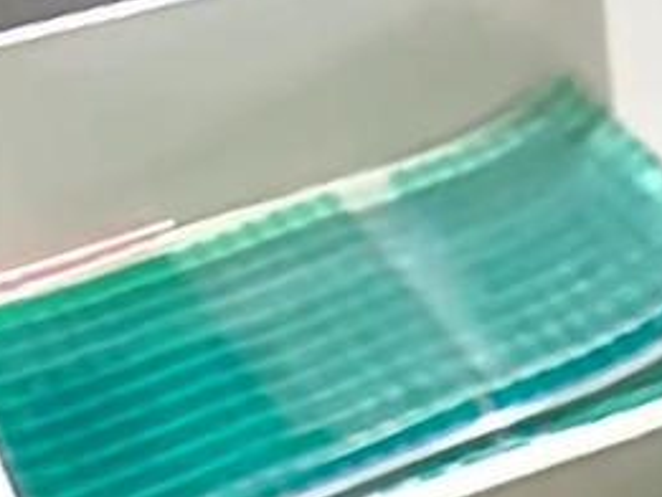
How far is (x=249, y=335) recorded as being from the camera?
0.71m

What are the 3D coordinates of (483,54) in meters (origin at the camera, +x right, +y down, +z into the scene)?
(0.070, -0.090, 0.799)

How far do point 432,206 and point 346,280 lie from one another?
0.06 m

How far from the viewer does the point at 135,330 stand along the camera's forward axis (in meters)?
0.71

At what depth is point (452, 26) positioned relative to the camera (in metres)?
0.80

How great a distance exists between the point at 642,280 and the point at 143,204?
8.74 inches

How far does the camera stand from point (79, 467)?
0.66m

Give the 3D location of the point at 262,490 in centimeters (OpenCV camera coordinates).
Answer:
(-2.6, 9.2, 64.9)

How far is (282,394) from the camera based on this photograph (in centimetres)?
69.4

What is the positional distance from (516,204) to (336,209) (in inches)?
3.18

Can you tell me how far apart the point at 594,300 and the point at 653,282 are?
2.5 centimetres

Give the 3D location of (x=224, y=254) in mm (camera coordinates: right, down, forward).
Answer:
(-46, 3, 739)

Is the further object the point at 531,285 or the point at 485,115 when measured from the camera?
the point at 485,115

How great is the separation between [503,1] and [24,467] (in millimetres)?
307

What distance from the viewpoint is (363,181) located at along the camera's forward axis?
782 millimetres

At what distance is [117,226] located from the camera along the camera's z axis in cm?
76.4

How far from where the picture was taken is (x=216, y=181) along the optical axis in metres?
0.77

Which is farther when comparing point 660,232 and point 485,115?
point 485,115

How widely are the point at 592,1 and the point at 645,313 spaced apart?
0.494ft

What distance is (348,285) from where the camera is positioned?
2.411ft
